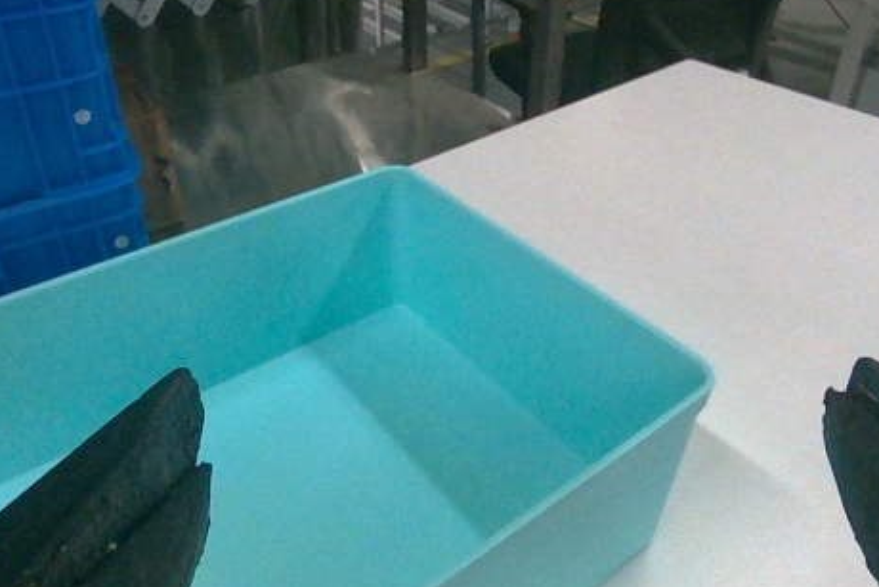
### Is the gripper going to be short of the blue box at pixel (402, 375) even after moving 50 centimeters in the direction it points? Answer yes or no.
no

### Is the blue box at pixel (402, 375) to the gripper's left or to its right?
Left for the blue box at pixel (402, 375).

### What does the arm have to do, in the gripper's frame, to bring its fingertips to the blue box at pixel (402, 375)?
It's 4.1 centimeters left, 24.7 centimeters down and 26.4 centimeters forward in the gripper's frame.

